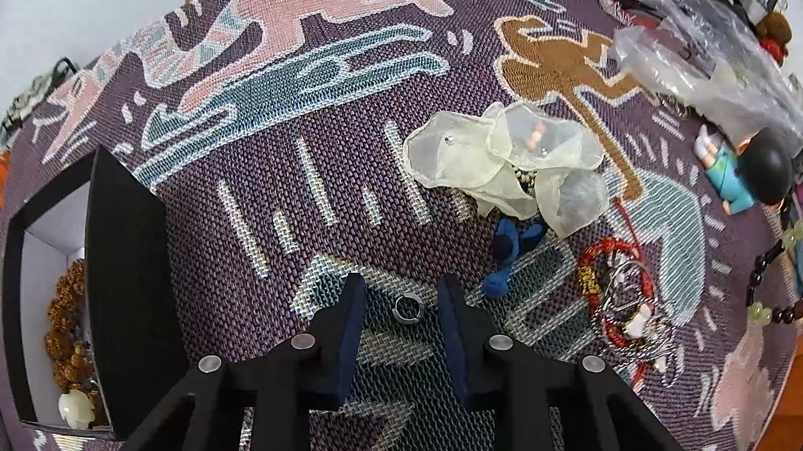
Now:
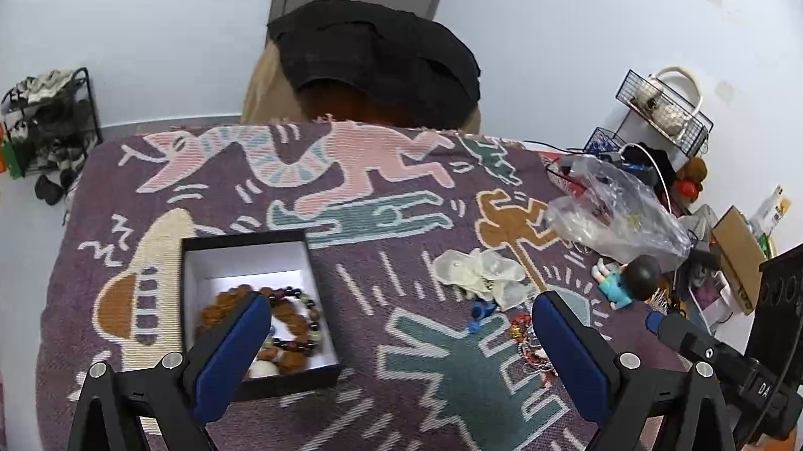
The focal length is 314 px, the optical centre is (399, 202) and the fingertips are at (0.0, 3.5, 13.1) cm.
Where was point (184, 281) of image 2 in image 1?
[19, 277]
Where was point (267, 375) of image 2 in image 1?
[80, 418]
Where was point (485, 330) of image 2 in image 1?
[522, 285]
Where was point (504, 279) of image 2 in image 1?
[559, 165]
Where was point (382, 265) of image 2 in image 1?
[297, 166]
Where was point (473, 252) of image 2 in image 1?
[491, 111]
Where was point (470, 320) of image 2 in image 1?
[488, 266]
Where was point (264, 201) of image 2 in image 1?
[145, 113]
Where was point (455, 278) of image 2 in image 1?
[450, 172]
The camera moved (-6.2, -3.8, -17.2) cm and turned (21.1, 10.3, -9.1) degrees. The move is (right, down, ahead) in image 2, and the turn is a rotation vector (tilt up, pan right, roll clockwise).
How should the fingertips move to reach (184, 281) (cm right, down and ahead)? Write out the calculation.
Match in image 1: (19, 277)
Lens distortion: too large to triangulate
Depth by eye ≈ 18.4 cm
Right of the camera ≈ -15.7 cm
Down from the camera ≈ 5.8 cm
Offset = (right, down, depth) − fingertips = (-15.7, 5.8, 18.4) − (0.0, 3.5, 13.1) = (-15.7, 2.3, 5.3) cm
Would closing now pinch that exact spot? no
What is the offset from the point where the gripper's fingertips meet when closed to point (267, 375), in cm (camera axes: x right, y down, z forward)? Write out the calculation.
Match in image 1: (80, 418)
Lens distortion: too large to triangulate
Depth by eye ≈ 16.7 cm
Right of the camera ≈ -8.6 cm
Down from the camera ≈ 11.2 cm
Offset = (right, down, depth) − fingertips = (-8.6, 11.2, 16.7) − (0.0, 3.5, 13.1) = (-8.6, 7.7, 3.6) cm
Would closing now pinch that exact spot? no
